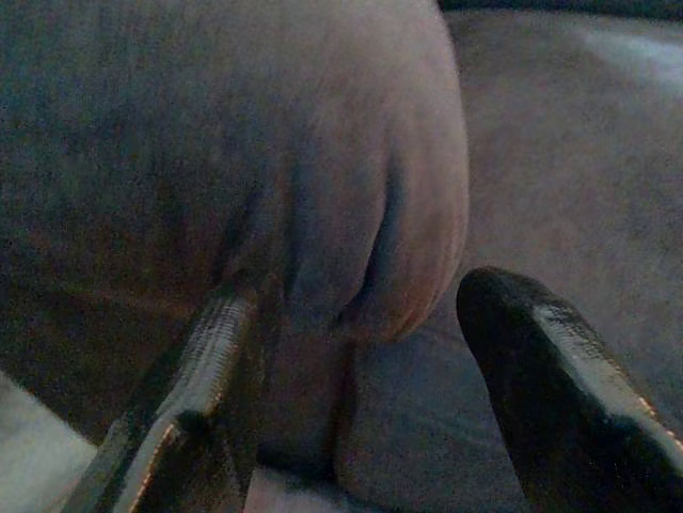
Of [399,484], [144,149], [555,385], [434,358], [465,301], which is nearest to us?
[555,385]

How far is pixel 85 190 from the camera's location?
0.294 feet

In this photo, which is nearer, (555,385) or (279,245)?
(555,385)

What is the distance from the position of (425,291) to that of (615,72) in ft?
0.885

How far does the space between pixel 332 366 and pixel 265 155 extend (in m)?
0.141

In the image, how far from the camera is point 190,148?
0.086m

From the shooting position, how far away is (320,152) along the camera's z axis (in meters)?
0.091

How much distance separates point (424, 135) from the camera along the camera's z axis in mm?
103

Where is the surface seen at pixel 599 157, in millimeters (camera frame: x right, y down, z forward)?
(136, -52, 230)

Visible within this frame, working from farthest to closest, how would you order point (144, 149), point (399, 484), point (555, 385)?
point (399, 484), point (144, 149), point (555, 385)

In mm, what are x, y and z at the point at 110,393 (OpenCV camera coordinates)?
(-135, 80, 243)

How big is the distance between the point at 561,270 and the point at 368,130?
14.1cm

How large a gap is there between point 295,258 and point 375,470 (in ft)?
0.589

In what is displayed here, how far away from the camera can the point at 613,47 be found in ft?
1.070

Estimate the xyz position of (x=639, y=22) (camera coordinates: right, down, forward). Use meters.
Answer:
(0.258, -0.203, 0.376)

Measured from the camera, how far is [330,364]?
207 millimetres

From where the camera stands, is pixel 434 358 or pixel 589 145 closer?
pixel 434 358

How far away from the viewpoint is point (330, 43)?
9.1cm

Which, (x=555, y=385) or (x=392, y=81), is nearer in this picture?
(x=555, y=385)

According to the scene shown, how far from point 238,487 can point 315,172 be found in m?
0.061

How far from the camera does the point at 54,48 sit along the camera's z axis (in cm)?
7.9

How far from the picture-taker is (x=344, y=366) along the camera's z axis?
20.7cm

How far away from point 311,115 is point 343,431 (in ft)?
0.613
